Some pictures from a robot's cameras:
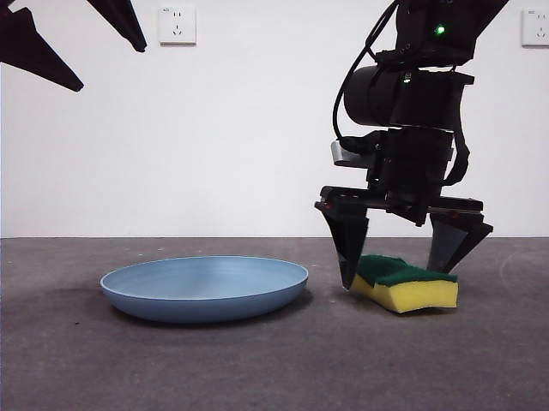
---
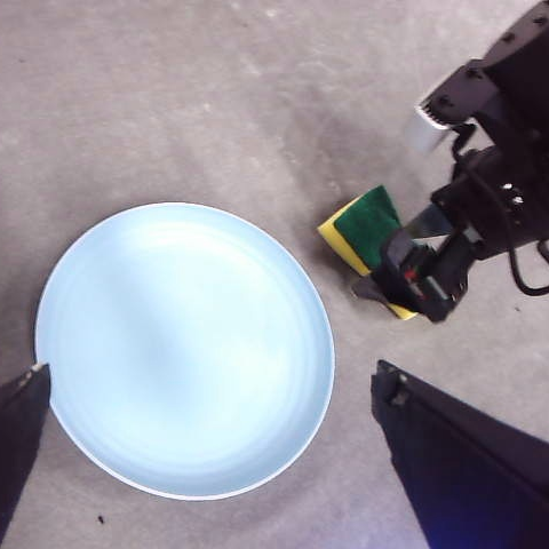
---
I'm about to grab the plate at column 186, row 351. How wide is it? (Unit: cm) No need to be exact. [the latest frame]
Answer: 20
